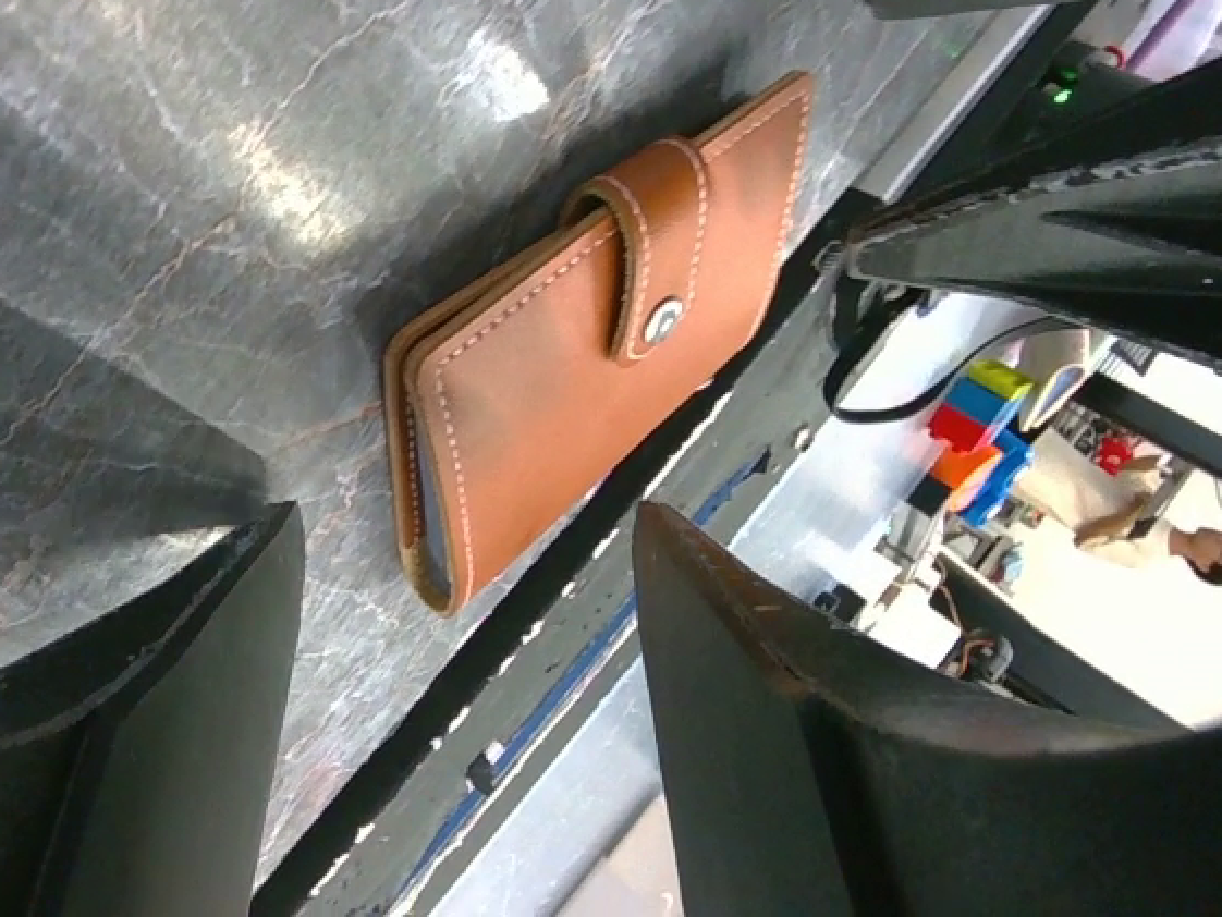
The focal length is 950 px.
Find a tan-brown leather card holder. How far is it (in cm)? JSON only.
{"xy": [556, 360], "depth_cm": 16.3}
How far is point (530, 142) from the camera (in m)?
0.148
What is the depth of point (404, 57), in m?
0.119
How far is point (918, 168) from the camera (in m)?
0.304
